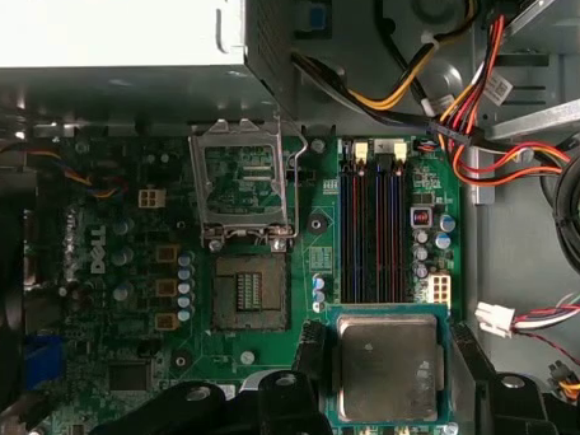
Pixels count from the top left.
If the image were rotated 180 degrees, which side of the cpu would the open socket be on, right or left?
=> right
Which of the open socket or the cpu would a right-to-left scan of the image pass over first?
=> the cpu
Which statement about distance from the camera is false: the open socket is nearer or the cpu is nearer?
=> the open socket is nearer
